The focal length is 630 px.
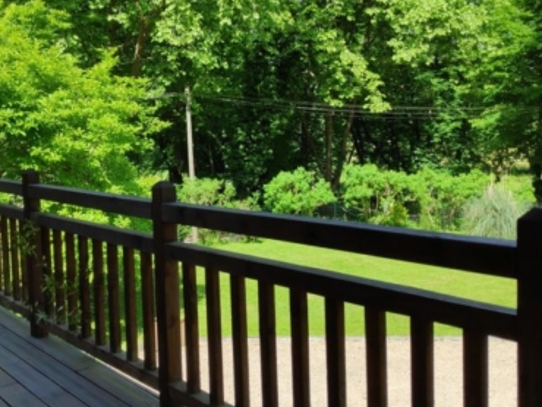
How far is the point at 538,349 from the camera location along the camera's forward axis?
1506 millimetres

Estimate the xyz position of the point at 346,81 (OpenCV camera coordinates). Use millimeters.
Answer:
(2105, -3451, 17769)

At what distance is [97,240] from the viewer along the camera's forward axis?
315cm

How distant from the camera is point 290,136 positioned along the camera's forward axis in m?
20.2

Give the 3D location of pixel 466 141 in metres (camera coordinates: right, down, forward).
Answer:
(6.29, -2.04, 20.84)

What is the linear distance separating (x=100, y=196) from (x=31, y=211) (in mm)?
921

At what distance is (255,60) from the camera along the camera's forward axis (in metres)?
19.1

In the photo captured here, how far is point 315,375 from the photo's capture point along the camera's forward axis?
7.05m

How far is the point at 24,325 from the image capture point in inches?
161

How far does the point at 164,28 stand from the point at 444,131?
1050 cm

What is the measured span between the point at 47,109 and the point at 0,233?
4226mm

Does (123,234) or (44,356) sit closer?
(123,234)

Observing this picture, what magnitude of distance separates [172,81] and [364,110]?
6391 millimetres

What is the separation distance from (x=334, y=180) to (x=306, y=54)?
14.3ft

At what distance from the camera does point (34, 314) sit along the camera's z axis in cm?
380

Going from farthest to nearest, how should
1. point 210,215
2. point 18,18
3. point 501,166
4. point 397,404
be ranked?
1. point 501,166
2. point 18,18
3. point 397,404
4. point 210,215

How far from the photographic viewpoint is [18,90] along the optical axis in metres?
8.04

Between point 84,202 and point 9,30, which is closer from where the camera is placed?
point 84,202

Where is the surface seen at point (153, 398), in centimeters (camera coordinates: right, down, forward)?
(-56, 92, 301)

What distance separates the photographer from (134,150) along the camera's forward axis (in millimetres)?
9775

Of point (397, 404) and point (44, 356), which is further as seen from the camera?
point (397, 404)

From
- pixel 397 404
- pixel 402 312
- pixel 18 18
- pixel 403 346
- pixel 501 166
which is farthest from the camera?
pixel 501 166

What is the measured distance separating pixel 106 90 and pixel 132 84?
1369mm
